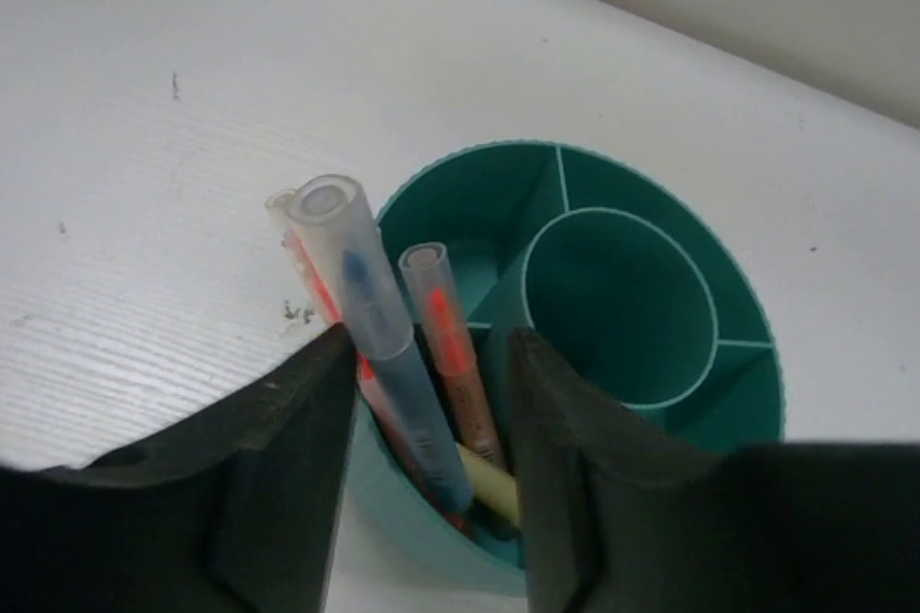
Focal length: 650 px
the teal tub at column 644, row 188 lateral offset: 0.076 meters to the right
